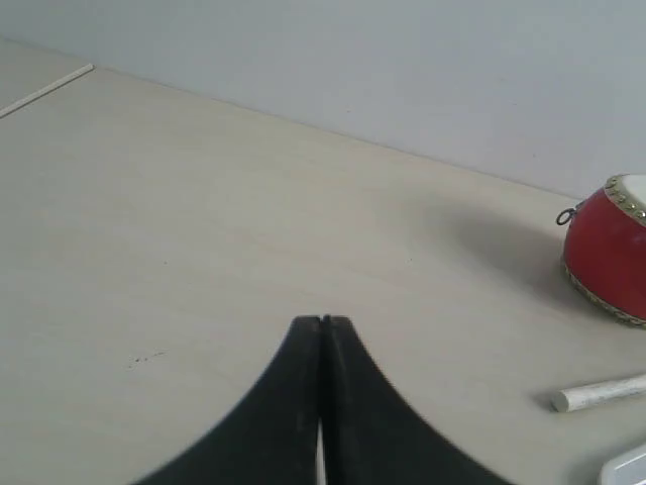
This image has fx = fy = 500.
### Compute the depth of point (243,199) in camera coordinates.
approximately 49.3 centimetres

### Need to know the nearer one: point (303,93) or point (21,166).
point (21,166)

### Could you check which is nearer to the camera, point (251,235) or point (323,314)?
point (323,314)

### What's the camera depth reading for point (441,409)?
approximately 33.8 centimetres

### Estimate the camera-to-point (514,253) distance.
approximately 52.8 centimetres

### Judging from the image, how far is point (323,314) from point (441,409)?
approximately 10.8 centimetres

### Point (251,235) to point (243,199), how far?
approximately 5.7 centimetres

